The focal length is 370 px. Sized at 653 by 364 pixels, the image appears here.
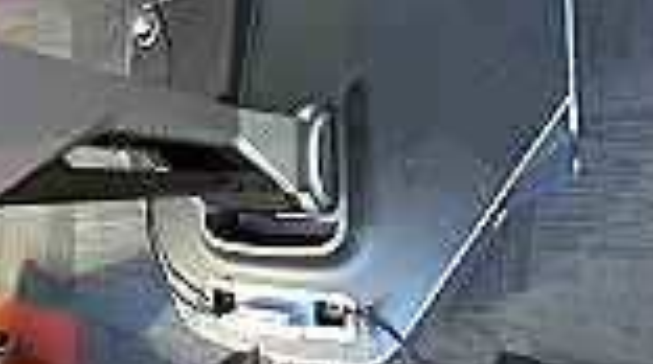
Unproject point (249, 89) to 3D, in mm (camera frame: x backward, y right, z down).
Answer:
(-560, -119, -141)

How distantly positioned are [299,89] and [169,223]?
0.287 m

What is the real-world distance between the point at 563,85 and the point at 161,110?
0.371 metres

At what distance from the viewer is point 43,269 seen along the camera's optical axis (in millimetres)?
1158

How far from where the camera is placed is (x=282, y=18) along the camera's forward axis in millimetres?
568

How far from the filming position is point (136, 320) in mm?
989

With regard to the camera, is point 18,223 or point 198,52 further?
point 18,223

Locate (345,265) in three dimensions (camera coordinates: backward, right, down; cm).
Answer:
(-43.7, 2.2, 10.1)

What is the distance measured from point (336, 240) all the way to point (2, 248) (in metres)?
1.461

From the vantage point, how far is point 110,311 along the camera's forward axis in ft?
3.392

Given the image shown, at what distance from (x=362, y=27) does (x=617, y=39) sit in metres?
0.435

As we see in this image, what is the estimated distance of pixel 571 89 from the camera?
0.364 m

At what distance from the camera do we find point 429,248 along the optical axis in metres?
0.402

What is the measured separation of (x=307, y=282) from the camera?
45.4cm

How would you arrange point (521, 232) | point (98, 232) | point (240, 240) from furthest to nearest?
point (98, 232)
point (521, 232)
point (240, 240)

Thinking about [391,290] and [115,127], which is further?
[391,290]

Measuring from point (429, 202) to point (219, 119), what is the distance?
24.3cm

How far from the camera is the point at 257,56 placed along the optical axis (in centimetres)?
57.0

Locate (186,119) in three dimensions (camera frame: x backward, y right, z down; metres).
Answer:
(-0.254, -0.099, -0.044)

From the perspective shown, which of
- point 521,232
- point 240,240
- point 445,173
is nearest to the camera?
point 445,173

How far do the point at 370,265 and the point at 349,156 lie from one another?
13.3 centimetres

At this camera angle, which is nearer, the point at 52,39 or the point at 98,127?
the point at 98,127

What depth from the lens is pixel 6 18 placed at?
4.138 feet
